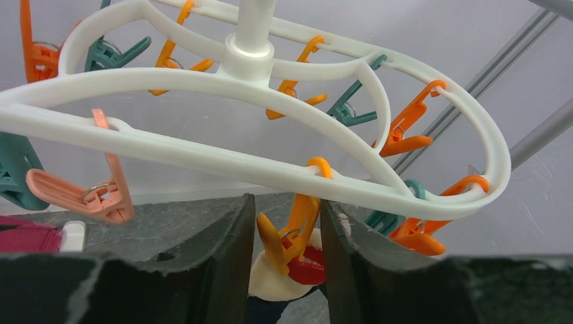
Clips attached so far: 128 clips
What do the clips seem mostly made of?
Plastic

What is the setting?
It is an indoor space with a pale wall and a grey surface below.

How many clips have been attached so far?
So far, 128 clips have been attached.

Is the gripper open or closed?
Partly open

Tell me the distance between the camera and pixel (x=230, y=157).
Roughly 11.3 centimeters.

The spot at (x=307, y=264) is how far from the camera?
Roughly 15.5 centimeters.

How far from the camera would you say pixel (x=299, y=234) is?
Roughly 14.1 centimeters.

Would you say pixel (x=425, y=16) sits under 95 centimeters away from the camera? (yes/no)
Yes.

